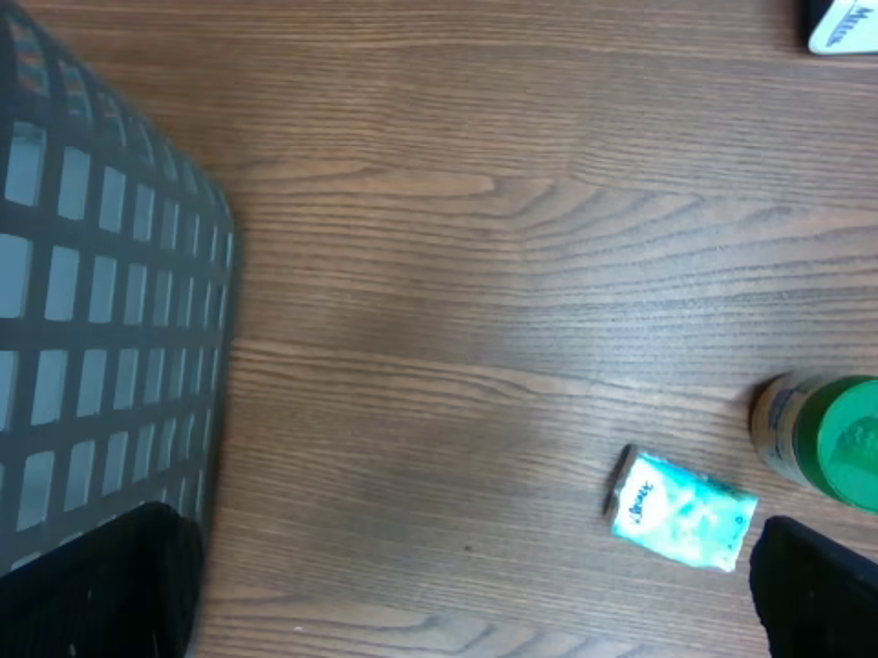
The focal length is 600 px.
**Give me the width of the teal packet seen at 677,512, please.
[A] 19.8 centimeters
[B] 10.1 centimeters
[C] 38.8 centimeters
[D] 5.1 centimeters**
[D] 5.1 centimeters

**Next: overall length of the teal packet seen at 677,512.
[A] 7.8 centimeters
[B] 16.1 centimeters
[C] 3.8 centimeters**
[A] 7.8 centimeters

